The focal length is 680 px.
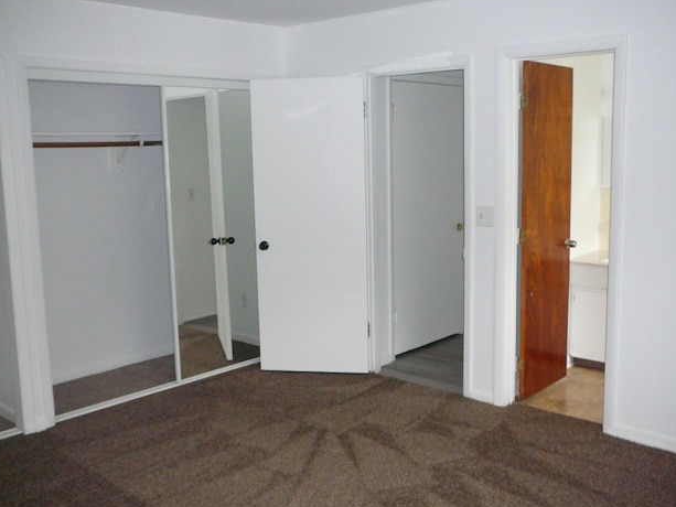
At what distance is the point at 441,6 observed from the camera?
4032mm

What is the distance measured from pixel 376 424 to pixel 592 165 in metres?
2.52

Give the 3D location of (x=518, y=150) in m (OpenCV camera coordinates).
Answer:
(1.04, -0.59, 3.91)

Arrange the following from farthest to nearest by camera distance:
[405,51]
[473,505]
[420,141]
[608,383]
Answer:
[420,141]
[405,51]
[608,383]
[473,505]

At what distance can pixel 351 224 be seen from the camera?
4.59 metres

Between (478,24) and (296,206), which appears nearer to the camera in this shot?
(478,24)

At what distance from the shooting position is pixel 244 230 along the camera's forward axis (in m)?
4.99

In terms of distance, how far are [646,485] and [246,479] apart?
1.83 metres

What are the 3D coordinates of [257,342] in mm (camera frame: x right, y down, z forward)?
(-606, 668, 5110)

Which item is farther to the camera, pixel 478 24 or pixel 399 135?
pixel 399 135

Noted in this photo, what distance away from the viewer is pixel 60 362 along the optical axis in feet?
15.4

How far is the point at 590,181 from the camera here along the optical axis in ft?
16.0

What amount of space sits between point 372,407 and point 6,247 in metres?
2.25

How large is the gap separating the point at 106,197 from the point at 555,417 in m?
3.32

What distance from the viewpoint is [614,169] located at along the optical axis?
340 centimetres

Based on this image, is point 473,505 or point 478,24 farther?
point 478,24

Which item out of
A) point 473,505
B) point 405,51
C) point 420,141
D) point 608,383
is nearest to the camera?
point 473,505

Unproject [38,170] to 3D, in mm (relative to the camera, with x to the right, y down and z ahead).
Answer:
(-1979, -549, 4477)

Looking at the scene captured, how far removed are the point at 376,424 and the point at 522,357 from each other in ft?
3.24

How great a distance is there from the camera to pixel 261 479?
10.5 feet

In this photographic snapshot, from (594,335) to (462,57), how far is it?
2.07 m

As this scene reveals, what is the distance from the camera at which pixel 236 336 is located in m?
4.98

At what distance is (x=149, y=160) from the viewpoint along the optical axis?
5023mm
